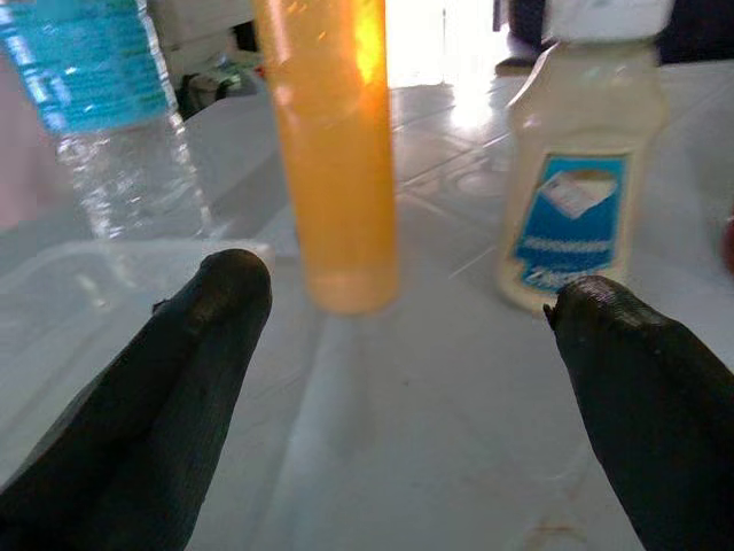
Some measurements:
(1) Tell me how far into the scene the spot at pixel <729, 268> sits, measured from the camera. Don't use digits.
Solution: Twenty-three centimetres
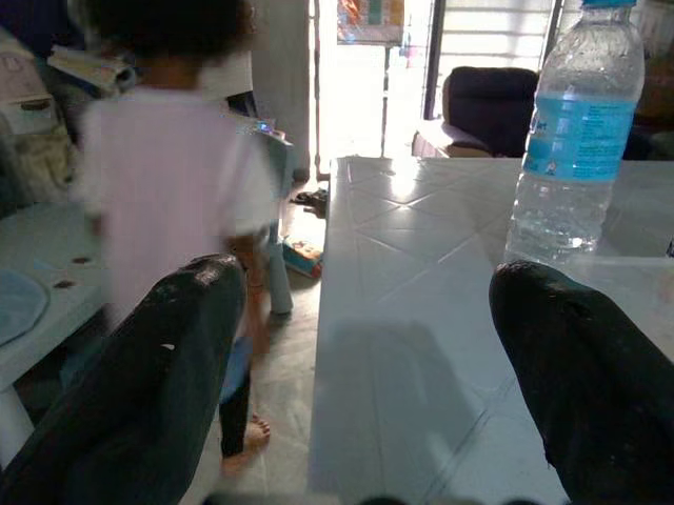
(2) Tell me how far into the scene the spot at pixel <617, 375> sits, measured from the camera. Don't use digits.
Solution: Six centimetres
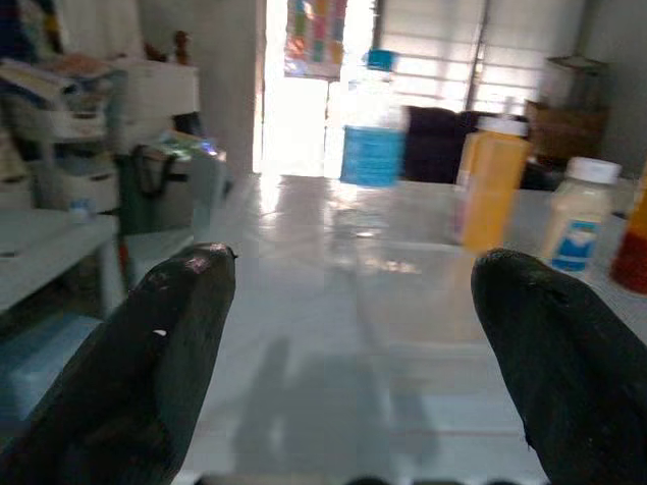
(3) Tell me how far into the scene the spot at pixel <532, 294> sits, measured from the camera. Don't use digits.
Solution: Eight centimetres
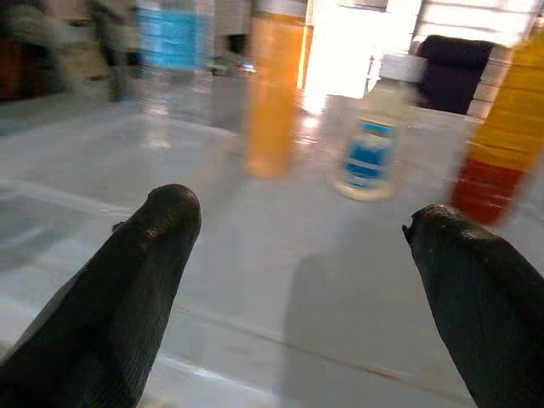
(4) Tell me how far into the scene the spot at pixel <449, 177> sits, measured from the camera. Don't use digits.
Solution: Thirty-eight centimetres
